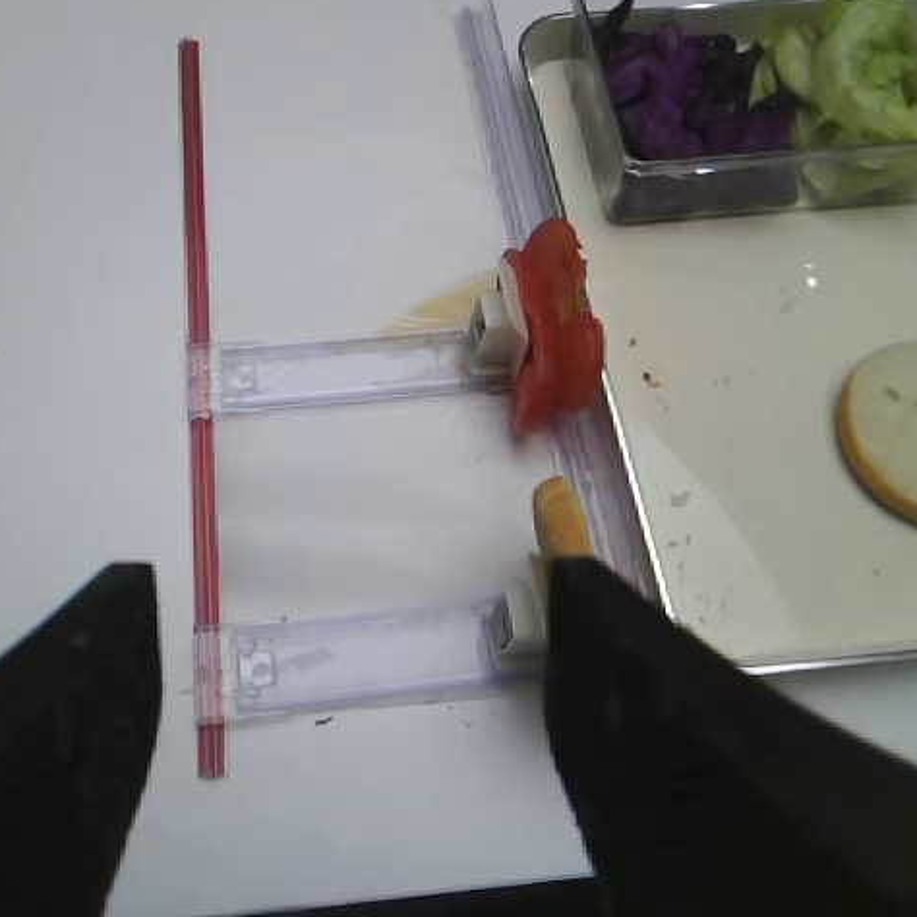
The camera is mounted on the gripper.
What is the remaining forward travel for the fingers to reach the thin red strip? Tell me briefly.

Still 0.198 m.

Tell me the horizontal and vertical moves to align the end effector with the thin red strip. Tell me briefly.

About 0.053 m left and 0.189 m down.

